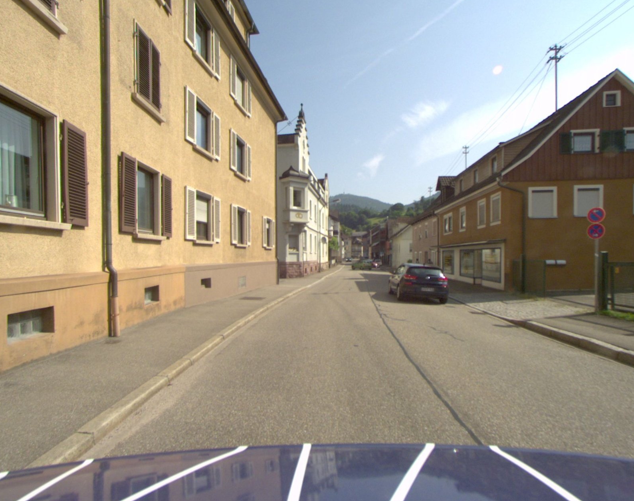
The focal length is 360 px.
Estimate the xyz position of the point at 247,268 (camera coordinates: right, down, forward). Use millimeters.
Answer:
(-3023, 802, 15593)

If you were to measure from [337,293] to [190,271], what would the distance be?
833cm

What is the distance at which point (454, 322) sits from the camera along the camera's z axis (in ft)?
32.4

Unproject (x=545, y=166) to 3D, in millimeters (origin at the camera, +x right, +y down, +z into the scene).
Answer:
(10158, -3698, 16649)

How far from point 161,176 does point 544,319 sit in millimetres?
10826

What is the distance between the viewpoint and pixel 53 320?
493cm

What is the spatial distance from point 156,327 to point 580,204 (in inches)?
703

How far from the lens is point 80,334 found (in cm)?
550

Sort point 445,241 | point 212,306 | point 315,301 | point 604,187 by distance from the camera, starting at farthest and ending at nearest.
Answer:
point 445,241 > point 604,187 > point 315,301 > point 212,306

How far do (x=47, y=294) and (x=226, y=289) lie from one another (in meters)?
8.42

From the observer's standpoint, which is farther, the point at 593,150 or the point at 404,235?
the point at 404,235

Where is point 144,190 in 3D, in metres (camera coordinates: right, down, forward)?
(-4.08, -1.41, 8.50)

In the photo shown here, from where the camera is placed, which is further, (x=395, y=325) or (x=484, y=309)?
(x=484, y=309)

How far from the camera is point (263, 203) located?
18.3 meters

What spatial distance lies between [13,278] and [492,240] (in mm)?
19221

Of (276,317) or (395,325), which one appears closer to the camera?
(395,325)

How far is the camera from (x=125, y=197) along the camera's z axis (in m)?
6.98

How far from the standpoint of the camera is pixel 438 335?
26.1 ft

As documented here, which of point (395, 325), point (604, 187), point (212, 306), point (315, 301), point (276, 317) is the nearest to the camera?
point (395, 325)

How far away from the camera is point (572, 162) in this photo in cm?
1655

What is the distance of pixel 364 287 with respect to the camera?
2045 cm

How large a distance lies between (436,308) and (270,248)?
9.96 m

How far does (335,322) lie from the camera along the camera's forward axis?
31.1ft
